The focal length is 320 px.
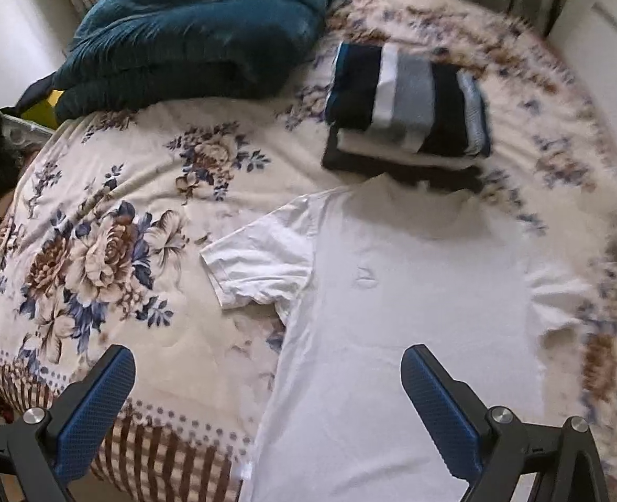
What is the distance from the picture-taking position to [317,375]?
1.503 ft

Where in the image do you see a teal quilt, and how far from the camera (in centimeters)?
(202, 33), 59.0 centimeters

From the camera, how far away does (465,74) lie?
0.533 m

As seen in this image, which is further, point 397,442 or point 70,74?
point 70,74

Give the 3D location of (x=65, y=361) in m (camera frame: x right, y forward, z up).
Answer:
(-0.435, 0.434, -0.203)

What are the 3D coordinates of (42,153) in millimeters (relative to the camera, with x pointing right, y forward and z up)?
(-827, 719, 317)

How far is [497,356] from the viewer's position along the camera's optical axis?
0.457 metres

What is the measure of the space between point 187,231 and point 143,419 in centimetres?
33.9

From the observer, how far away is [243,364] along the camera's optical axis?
17.86 inches

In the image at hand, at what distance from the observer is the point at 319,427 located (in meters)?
0.422

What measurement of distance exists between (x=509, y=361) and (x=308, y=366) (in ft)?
1.145

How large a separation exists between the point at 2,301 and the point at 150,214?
1.493 ft

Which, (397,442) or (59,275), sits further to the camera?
(59,275)

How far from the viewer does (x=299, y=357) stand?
467 mm

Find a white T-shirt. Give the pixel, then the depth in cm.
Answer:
(412, 316), 49.3 cm

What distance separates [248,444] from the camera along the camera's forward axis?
0.406 metres

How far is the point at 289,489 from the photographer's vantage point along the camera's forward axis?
0.379 meters

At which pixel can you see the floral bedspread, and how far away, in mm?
[98, 258], 526 mm

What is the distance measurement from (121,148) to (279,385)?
0.652m

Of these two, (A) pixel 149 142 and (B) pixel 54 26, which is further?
(B) pixel 54 26
